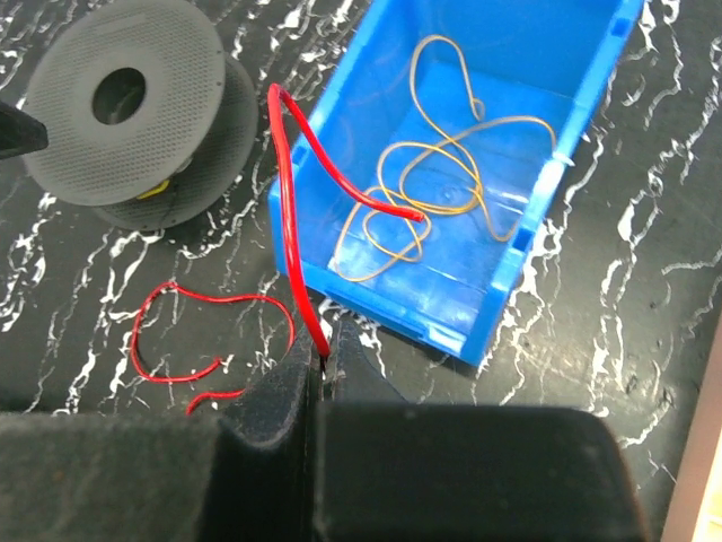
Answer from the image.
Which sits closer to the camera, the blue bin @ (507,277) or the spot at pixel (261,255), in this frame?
the blue bin @ (507,277)

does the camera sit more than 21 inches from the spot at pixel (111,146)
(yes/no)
No.

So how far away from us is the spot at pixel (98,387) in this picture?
I'd say 0.419 metres.

